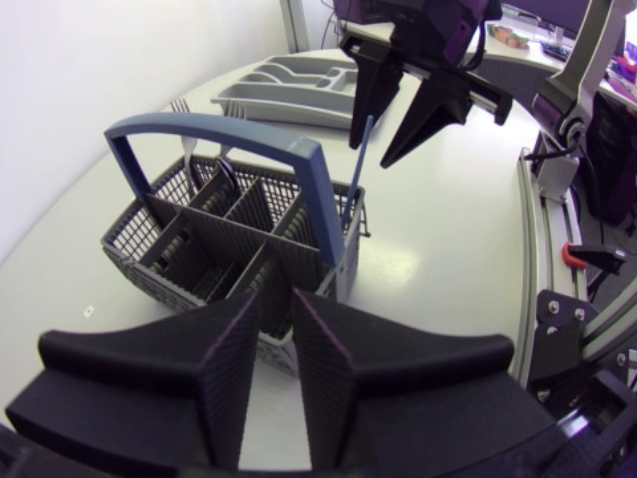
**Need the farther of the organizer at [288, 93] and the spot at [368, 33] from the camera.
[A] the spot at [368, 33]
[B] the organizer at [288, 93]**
[A] the spot at [368, 33]

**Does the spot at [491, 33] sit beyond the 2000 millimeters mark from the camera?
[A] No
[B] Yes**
[A] No

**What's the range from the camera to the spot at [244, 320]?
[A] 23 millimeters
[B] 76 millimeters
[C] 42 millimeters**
[B] 76 millimeters

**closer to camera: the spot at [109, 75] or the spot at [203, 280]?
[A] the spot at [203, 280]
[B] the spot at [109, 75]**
[A] the spot at [203, 280]

